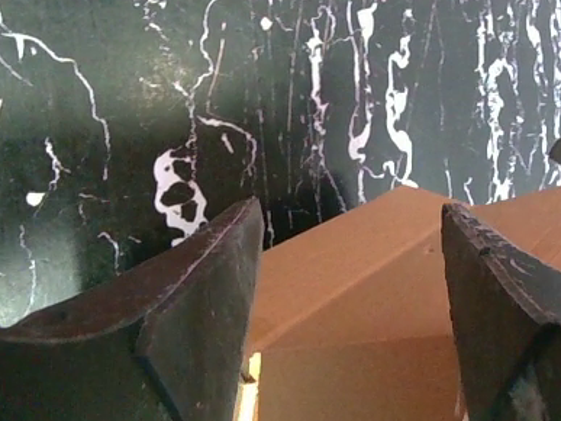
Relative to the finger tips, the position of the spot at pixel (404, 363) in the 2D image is lower.
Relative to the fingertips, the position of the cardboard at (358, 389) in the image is lower.
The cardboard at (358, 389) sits 5.3 centimeters from the gripper's fingertips.
